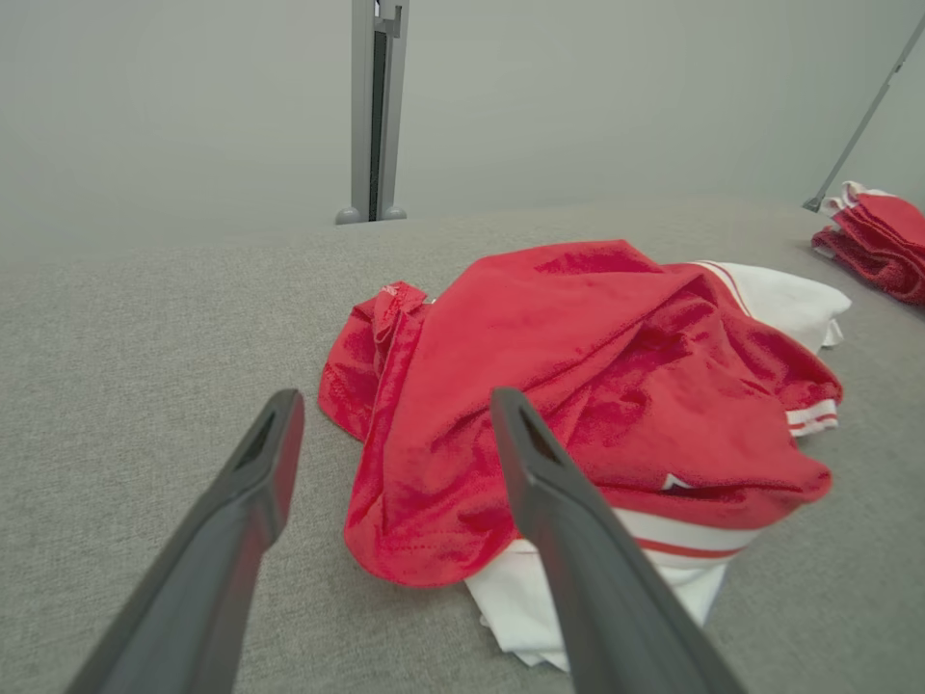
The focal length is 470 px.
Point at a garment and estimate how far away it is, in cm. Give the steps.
Pixel: (564, 387)
Endpoints: (334, 422), (831, 485)
Span in pixels = sqrt((831 - 334)^2 + (485 - 422)^2) = 501 px
Real span: about 20.3 cm
Depth = focal length * real span / span in pixels = 470 * 20.3 / 501 = 19.0 cm
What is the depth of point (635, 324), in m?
0.21
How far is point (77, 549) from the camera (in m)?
0.18
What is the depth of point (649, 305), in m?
0.22
